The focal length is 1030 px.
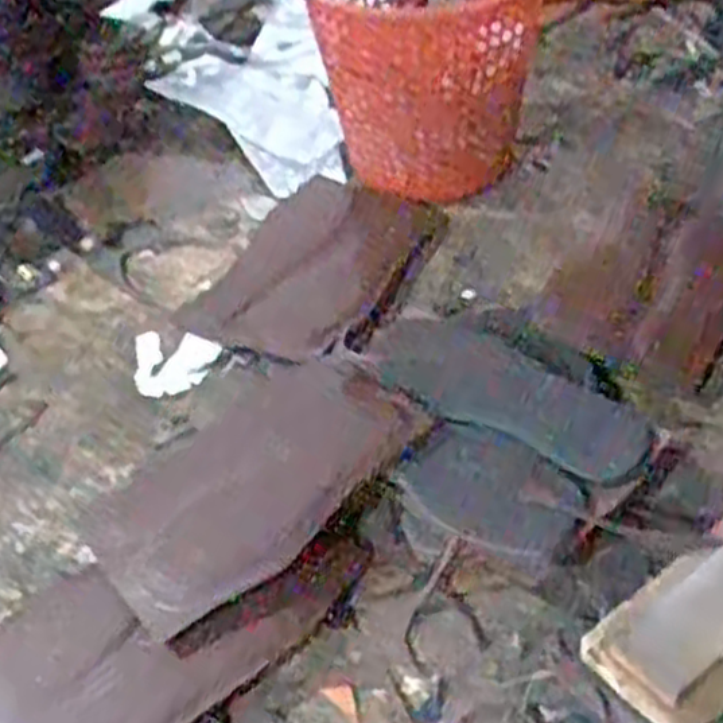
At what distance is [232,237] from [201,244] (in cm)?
3.2

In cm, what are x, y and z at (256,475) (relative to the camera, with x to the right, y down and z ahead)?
(-8.3, 9.1, 81.8)

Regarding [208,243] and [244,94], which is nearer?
[208,243]

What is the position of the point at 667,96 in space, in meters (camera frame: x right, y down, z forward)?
(0.378, -0.328, 1.273)

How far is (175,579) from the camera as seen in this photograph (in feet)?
2.436

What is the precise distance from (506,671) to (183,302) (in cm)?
48.7

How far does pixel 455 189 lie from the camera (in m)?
1.066

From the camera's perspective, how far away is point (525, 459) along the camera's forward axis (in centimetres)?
74.5

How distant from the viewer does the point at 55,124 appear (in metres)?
1.088

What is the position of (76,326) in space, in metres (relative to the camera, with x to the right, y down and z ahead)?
(-0.268, -0.033, 0.973)

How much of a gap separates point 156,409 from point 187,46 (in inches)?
25.77

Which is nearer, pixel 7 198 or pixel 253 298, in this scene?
pixel 253 298

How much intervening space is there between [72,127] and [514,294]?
1.625 ft

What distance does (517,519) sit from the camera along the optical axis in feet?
2.375

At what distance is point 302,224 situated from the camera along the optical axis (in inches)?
40.51

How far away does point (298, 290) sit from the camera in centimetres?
97.0

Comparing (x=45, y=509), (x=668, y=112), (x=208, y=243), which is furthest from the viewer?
(x=668, y=112)

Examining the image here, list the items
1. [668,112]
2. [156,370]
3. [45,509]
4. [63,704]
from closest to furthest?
[63,704] → [45,509] → [156,370] → [668,112]

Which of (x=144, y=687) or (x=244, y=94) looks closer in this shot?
(x=144, y=687)

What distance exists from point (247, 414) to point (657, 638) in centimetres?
37.4

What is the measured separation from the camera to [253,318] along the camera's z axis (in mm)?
954

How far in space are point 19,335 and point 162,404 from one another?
0.576 feet

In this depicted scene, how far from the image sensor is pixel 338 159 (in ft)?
3.770
